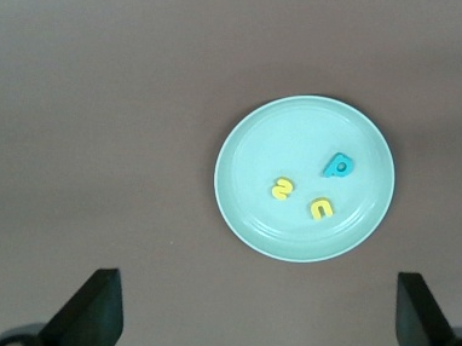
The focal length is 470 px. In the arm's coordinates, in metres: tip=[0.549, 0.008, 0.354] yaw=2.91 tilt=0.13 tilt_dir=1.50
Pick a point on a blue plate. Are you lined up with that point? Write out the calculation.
Blue plate: at (304, 177)
Spot straight below the gripper: (273, 87)
Offset right in the picture ≈ 0.033 m
Offset up in the picture ≈ -0.104 m
Picture right, in the arm's axes = (cos(yaw), sin(yaw)) = (cos(2.91), sin(2.91)) = (-0.973, 0.230)
Picture up, in the arm's axes = (-sin(yaw), cos(yaw)) = (-0.230, -0.973)
Move = offset right × picture right + offset up × picture up = 0.033 × (-0.973, 0.230) + (-0.104) × (-0.230, -0.973) = (-0.008, 0.109) m
Target = tip + move = (0.549, 0.008) + (-0.008, 0.109) = (0.541, 0.117) m
Distance to move = √((-0.008)² + 0.109²) = 0.109 m
Lined up (within 0.02 m)? 0.109 ≥ 0.02, so no
